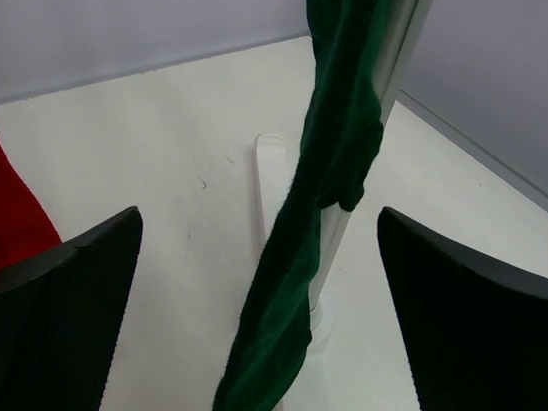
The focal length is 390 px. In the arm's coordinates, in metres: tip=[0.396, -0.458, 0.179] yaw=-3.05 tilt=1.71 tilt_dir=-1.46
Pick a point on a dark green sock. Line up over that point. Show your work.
Dark green sock: pixel (350, 51)
Going straight down, the gripper lands at: (231, 379)
Gap right in the picture ≈ 0.013 m
Gap up in the picture ≈ -0.012 m (measured parallel to the ground, though from here the point appears above the landing spot)
Picture right, in the arm's axes = (cos(yaw), sin(yaw)) = (cos(-3.05), sin(-3.05)) = (-0.996, -0.091)
Picture up, in the arm's axes = (-sin(yaw), cos(yaw)) = (0.091, -0.996)
Move = gap right × picture right + gap up × picture up = 0.013 × (-0.996, -0.091) + (-0.012) × (0.091, -0.996) = (-0.014, 0.011) m
New position = tip + move = (0.396, -0.458) + (-0.014, 0.011) = (0.382, -0.447) m
Length of the move = √((-0.014)² + 0.011²) = 0.018 m
Lined up to begin with (within 0.02 m)? 0.018 < 0.02, so yes
